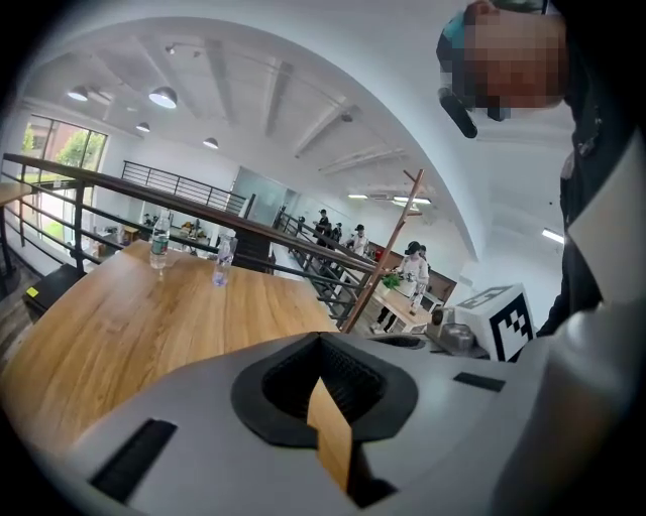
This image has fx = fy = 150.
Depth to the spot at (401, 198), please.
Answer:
About 361.7 centimetres
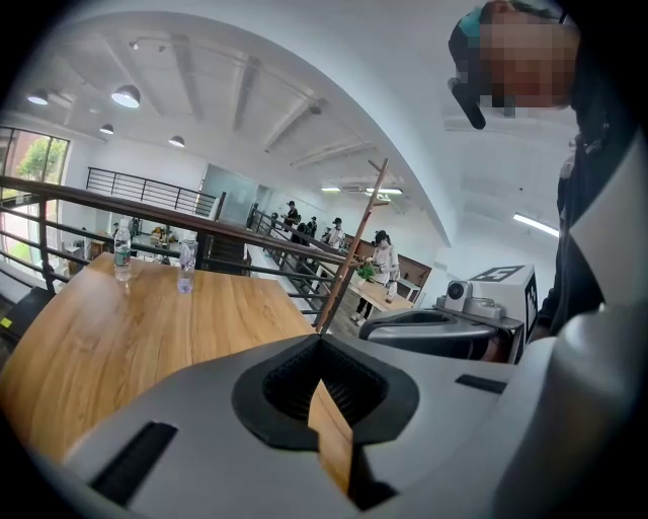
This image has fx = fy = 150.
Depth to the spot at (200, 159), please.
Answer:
About 369.3 centimetres
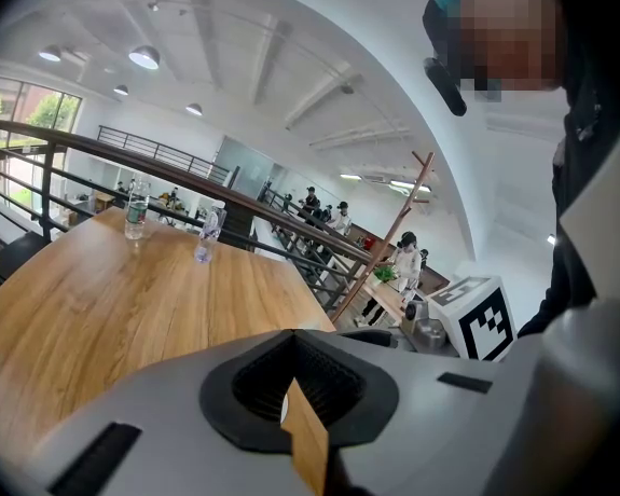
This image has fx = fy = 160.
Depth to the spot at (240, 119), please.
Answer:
About 404.8 centimetres
